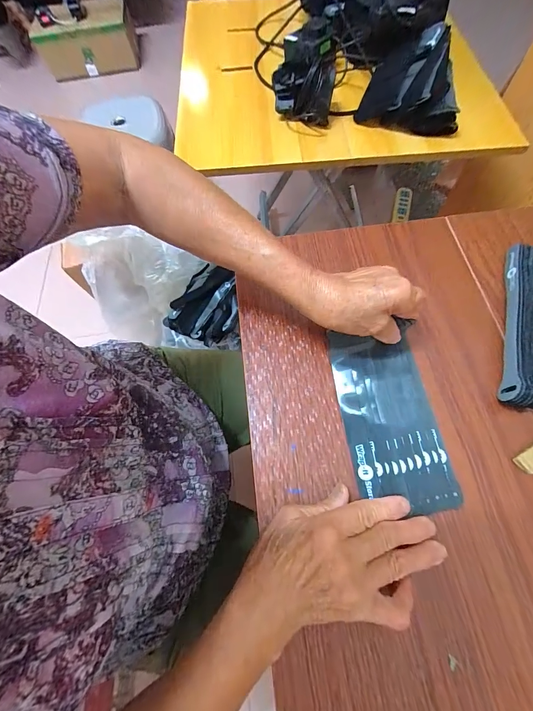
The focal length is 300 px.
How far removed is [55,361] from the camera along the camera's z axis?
192 mm

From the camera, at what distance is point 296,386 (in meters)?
0.32

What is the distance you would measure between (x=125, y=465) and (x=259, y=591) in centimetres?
13.3

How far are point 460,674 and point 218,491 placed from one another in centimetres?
25.6

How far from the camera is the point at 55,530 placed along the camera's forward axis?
0.19m

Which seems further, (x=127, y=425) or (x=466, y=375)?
(x=466, y=375)

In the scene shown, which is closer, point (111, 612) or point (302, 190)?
point (111, 612)

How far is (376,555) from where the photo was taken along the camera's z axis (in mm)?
227

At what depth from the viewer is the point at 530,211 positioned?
0.38m

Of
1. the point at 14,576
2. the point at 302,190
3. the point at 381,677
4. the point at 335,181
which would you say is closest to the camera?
the point at 14,576

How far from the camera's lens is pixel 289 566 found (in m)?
0.22

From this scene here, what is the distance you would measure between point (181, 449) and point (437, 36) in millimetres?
779

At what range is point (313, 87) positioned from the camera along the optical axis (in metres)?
0.48

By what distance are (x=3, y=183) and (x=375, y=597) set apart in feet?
1.16

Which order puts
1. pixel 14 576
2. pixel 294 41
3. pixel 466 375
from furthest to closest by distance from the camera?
pixel 294 41
pixel 466 375
pixel 14 576

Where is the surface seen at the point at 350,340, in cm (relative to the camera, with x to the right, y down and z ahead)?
(8.9, -1.7, 30.9)

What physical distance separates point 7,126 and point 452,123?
611 millimetres

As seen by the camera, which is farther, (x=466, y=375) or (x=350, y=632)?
(x=466, y=375)

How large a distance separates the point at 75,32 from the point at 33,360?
2192 mm

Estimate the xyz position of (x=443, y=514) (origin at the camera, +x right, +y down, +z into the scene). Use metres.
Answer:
(0.167, 0.148, 0.278)

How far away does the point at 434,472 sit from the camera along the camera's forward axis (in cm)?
27.1

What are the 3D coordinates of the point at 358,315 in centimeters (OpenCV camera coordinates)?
(8.0, -3.6, 25.2)

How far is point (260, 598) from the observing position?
0.705 feet
